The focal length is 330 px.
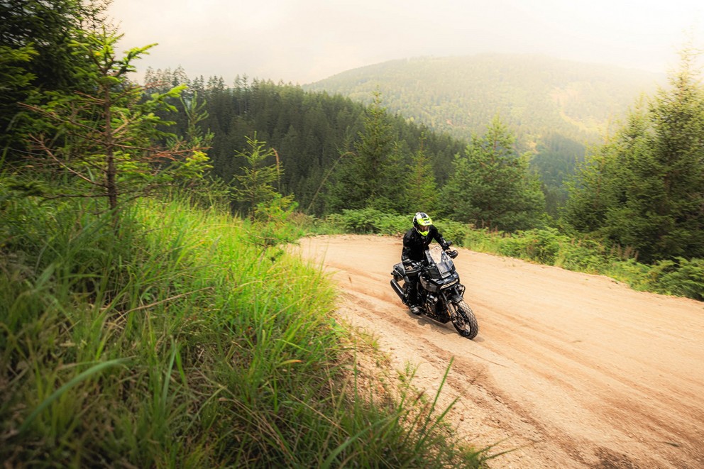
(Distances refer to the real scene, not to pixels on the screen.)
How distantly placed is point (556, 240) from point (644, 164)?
4.69 meters

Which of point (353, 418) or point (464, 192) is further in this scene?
point (464, 192)

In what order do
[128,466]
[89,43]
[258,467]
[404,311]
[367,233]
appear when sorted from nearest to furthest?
1. [128,466]
2. [258,467]
3. [89,43]
4. [404,311]
5. [367,233]

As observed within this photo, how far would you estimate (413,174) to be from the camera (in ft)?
87.2

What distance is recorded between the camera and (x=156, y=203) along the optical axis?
339 centimetres

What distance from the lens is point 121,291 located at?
2.04m

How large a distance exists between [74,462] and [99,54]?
311 cm

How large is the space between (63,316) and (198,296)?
2.51 feet

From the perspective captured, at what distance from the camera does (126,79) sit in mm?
2916

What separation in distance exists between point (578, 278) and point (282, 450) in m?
9.27

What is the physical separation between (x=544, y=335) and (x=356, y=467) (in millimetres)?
4504

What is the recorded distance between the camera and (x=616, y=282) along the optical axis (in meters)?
8.31

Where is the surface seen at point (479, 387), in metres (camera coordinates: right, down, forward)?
(1.41, 1.68, 3.62)

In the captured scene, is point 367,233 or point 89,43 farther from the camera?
point 367,233

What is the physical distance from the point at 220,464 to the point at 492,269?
9.09 m

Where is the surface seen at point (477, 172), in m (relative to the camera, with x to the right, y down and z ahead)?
(8.60, -4.24, 22.55)

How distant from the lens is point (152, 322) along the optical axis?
6.39ft

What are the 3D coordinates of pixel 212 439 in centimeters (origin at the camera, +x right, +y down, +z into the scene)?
(-69, 101, 162)

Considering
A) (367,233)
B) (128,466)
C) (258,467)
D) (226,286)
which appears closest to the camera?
(128,466)

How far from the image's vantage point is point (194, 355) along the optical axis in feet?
6.66

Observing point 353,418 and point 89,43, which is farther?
point 89,43

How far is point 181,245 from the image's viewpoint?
8.77 feet

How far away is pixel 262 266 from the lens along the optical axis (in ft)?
10.3
